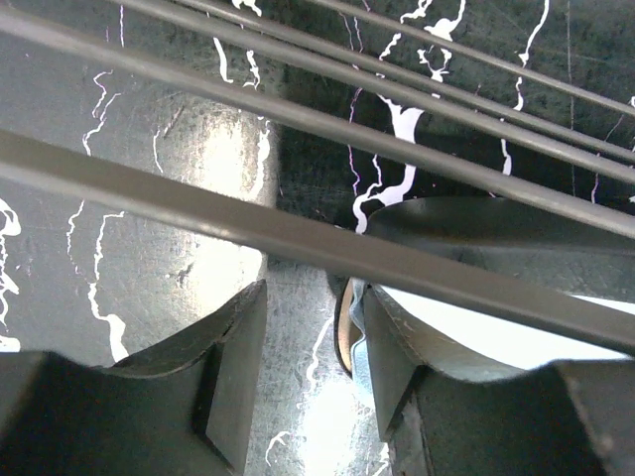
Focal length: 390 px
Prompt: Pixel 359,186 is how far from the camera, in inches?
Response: Its depth is about 5.8 inches.

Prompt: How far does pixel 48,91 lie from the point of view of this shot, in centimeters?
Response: Pixel 48,91 sits about 13.6 centimeters away.

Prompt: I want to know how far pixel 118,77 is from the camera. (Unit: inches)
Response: The depth is 5.3 inches.

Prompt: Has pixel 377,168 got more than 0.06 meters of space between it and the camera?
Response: yes

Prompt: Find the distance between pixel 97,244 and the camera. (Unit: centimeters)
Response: Depth: 15.9 centimeters.

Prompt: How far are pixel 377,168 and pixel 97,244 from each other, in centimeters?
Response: About 11.8 centimeters, straight-line.

